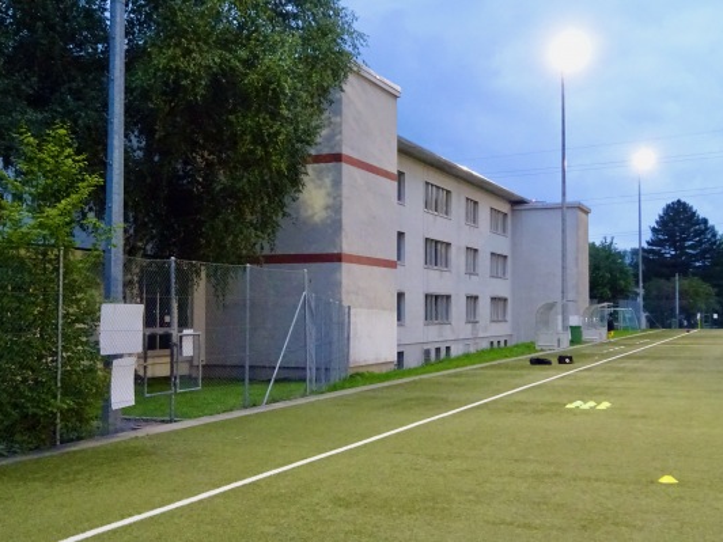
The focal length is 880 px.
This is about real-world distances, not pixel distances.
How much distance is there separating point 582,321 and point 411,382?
95.9 ft

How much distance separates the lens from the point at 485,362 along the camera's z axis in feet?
105

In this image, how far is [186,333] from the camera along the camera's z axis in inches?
651

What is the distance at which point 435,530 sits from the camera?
7383 mm

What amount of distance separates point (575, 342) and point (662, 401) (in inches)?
1137

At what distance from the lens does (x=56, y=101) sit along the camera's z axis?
20.2 meters

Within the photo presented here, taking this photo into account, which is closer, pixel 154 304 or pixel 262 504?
pixel 262 504

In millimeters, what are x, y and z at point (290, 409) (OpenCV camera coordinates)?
(-1348, 2620, 16641)

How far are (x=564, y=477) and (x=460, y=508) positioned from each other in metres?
2.07

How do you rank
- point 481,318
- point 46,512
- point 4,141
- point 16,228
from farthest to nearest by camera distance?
point 481,318
point 4,141
point 16,228
point 46,512

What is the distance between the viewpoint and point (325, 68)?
22.2 metres

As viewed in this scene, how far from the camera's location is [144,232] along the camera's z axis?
75.6 feet

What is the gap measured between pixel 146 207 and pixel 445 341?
77.8ft

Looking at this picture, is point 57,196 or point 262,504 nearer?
point 262,504

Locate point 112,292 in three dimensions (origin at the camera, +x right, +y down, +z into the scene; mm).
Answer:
(-3811, 332, 13423)

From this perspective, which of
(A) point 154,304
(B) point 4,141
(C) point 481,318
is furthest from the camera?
(C) point 481,318

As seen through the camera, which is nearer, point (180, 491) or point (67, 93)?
point (180, 491)

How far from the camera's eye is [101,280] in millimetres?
13639

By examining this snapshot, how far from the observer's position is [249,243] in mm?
22404

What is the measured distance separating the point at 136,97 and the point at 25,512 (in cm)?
1415

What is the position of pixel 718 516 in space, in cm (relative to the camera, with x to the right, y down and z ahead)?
(319, 220, 793)

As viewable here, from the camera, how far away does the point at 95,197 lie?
21001 mm

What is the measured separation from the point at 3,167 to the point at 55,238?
9.16 metres
